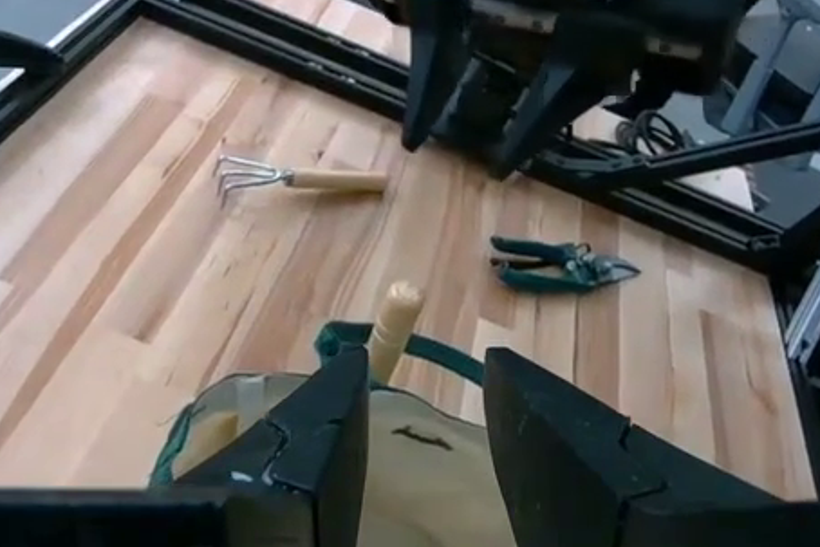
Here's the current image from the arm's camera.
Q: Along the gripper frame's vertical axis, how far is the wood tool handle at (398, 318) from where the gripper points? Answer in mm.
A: 44 millimeters down
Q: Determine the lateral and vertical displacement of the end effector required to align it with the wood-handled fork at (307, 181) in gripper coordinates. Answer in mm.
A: 69 millimeters left, then 36 millimeters down
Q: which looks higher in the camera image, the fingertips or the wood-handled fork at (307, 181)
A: the wood-handled fork at (307, 181)
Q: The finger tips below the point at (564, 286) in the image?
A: yes
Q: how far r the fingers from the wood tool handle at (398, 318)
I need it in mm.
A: 139 millimeters
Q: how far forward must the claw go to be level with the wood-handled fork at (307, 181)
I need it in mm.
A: 410 millimeters
